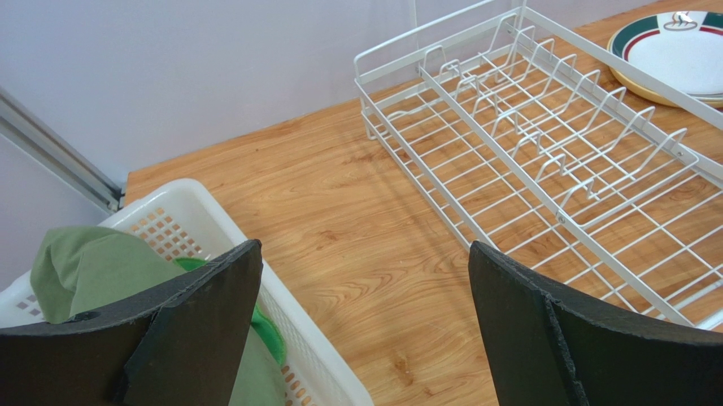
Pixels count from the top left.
**With 310 mm more along my pointing direction, would I still be short of the rack near (556, 207)? Write 1 for yes and 0 for no.**
0

**need to line the fingers up with the rack near (556, 207), which way, left or right?**
right

